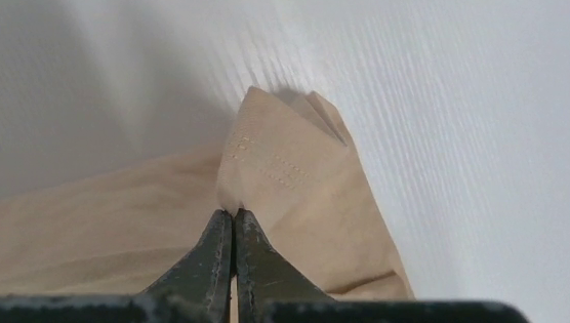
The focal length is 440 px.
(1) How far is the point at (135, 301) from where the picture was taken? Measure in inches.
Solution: The camera is 1.3 in from the point at (135, 301).
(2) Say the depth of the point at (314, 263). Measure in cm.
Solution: That's 27.2 cm.
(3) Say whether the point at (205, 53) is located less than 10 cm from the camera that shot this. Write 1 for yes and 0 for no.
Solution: 0
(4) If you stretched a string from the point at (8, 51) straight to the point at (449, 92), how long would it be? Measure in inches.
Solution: 10.3 in or so.
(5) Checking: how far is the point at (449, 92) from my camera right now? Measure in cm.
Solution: Estimated at 29.3 cm.
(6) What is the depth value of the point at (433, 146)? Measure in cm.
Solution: The point at (433, 146) sits about 29.6 cm away.
